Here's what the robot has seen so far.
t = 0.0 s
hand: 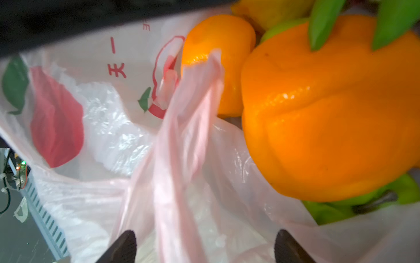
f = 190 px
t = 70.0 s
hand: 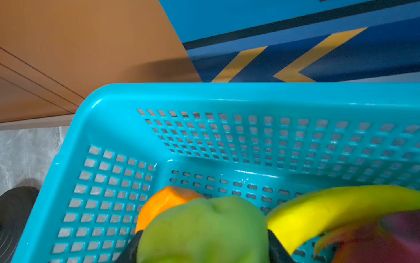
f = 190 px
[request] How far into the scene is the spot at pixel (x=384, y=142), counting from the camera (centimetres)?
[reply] I'd estimate 12.4 centimetres.
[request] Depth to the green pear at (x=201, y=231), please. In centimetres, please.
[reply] 7.6 centimetres or so.
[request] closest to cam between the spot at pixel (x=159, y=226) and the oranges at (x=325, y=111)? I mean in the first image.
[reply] That's the oranges at (x=325, y=111).
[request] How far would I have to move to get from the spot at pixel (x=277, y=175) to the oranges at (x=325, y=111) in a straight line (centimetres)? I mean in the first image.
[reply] Around 2.9 centimetres, point to point.
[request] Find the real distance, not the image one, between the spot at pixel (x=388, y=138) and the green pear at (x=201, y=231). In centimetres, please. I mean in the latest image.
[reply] About 12.3 centimetres, straight-line.
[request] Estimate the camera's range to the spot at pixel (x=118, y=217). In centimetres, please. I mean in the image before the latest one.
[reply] Looks like 12.6 centimetres.
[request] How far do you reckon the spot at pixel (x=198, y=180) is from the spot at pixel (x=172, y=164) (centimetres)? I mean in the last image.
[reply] Roughly 3.9 centimetres in a straight line.
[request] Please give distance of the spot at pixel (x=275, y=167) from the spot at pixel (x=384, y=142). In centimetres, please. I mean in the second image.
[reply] It comes to 8.4 centimetres.
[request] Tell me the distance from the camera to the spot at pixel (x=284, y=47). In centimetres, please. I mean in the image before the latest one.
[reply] It's about 7.5 centimetres away.
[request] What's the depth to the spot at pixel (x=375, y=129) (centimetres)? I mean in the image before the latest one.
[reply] It's about 6.8 centimetres away.
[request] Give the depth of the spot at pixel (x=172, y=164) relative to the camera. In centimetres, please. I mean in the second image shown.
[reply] About 23.8 centimetres.
